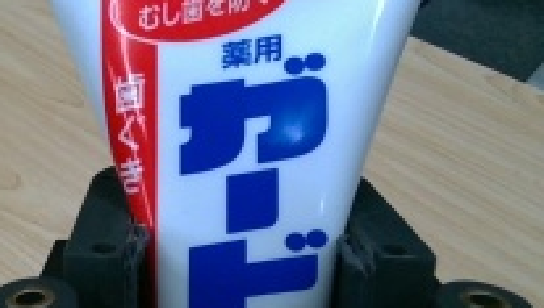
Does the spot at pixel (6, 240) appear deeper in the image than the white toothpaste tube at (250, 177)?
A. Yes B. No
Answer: A
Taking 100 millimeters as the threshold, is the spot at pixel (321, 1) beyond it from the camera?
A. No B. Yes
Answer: A
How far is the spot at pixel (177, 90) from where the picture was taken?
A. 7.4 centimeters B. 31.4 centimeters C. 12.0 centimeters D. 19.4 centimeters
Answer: A
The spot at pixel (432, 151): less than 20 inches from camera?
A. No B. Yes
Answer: B
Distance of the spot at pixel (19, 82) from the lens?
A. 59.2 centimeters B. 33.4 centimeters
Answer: B
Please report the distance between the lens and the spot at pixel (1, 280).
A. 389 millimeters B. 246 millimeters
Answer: B
